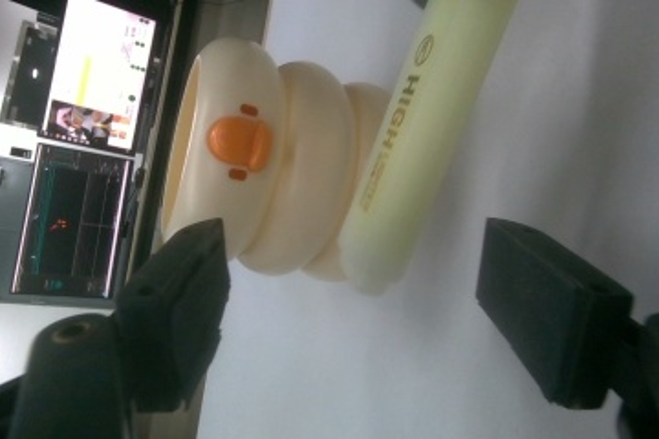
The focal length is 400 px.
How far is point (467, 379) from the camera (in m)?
0.140
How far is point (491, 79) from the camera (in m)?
0.151
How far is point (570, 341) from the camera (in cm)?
6.6
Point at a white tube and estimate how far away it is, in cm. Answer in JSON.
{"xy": [464, 22], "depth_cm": 9.0}
